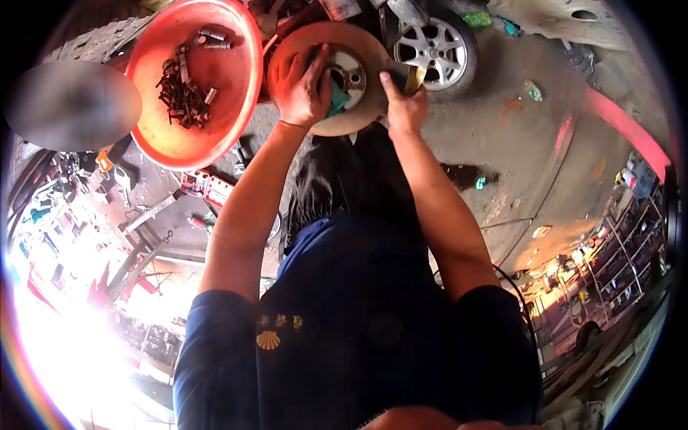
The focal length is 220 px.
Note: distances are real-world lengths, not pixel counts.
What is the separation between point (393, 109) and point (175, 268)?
3437mm

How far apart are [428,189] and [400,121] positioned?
13.5 cm

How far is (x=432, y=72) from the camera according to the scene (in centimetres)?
85.5

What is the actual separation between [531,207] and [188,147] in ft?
8.669

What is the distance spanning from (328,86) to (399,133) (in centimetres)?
15.6

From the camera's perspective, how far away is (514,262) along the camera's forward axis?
7.758 feet

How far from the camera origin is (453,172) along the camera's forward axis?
144.1 cm

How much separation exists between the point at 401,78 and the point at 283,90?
0.745 ft

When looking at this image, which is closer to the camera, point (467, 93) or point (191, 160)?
point (191, 160)

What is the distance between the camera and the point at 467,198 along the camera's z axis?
5.296 feet

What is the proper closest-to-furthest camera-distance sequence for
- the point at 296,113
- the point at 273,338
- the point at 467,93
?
the point at 273,338 < the point at 296,113 < the point at 467,93

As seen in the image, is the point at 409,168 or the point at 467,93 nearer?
the point at 409,168

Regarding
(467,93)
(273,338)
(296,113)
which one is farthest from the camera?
(467,93)

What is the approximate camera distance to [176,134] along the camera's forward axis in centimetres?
40.5

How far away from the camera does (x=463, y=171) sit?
1.428 metres

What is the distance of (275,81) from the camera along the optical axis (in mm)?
333

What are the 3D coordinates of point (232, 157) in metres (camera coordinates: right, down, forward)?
(-0.745, -0.387, 1.315)

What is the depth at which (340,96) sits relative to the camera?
367 mm

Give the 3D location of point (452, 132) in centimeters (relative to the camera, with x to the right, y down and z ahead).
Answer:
(69.1, -52.1, 119.1)

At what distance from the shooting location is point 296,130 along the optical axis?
0.370 meters

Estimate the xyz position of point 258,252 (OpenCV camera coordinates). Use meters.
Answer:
(-0.139, 0.063, 0.343)

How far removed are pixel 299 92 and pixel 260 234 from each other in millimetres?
247
